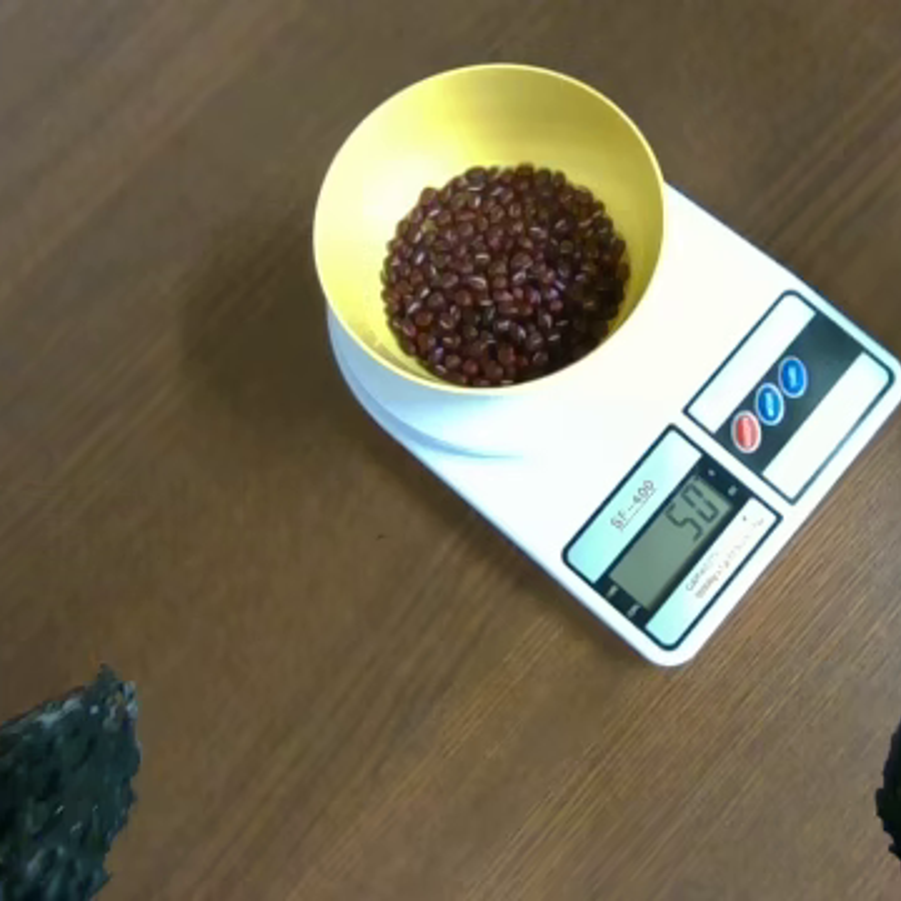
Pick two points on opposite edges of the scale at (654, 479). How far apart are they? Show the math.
Physical size ~ 15.2 cm
Edges: (485, 517), (726, 229)
Apparent size = sqrt((726 - 485)**2 + (517 - 229)**2) = 376 px
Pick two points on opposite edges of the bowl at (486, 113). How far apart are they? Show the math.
Physical size ~ 11.9 cm
Edges: (314, 230), (661, 230)
Apparent size = 661 - 314 = 347 px
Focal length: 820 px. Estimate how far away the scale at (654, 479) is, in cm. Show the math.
Distance from the camera = focal length * physical size / apparent size = 820 * 15.2 / 376 = 33.1 cm
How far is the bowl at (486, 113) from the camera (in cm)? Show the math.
Distance from the camera = focal length * physical size / apparent size = 820 * 11.9 / 347 = 28.1 cm
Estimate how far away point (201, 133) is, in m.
0.389
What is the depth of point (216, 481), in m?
0.348
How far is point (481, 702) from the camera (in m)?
0.318
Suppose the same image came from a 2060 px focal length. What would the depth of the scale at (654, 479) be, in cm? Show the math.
Distance from the camera = focal length * physical size / apparent size = 2060 * 15.2 / 376 = 83.3 cm
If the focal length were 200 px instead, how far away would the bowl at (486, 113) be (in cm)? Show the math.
Distance from the camera = focal length * physical size / apparent size = 200 * 11.9 / 347 = 6.9 cm
